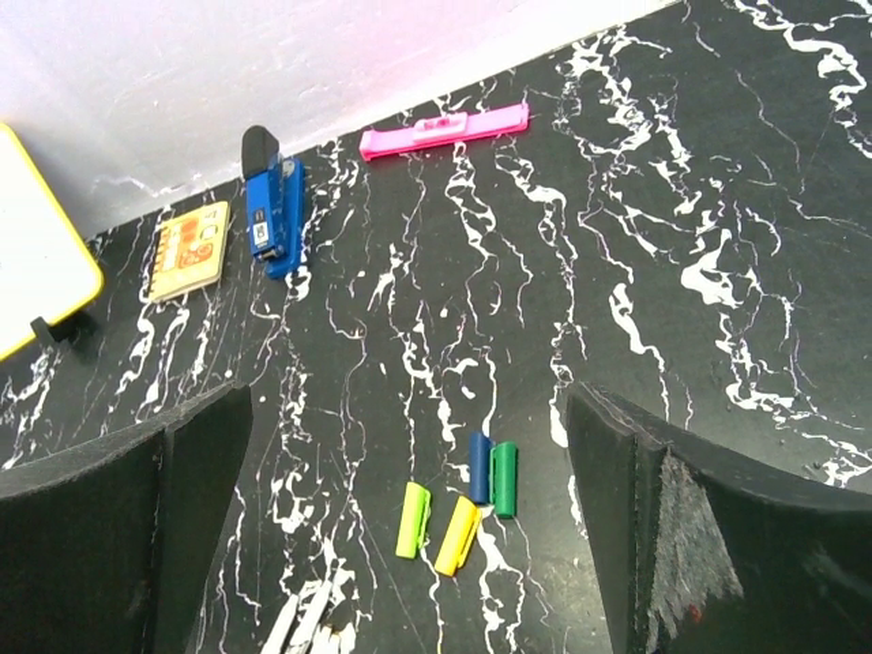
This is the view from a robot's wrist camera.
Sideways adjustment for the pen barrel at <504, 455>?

4.8 cm right

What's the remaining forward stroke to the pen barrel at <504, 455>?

roughly 5.8 cm

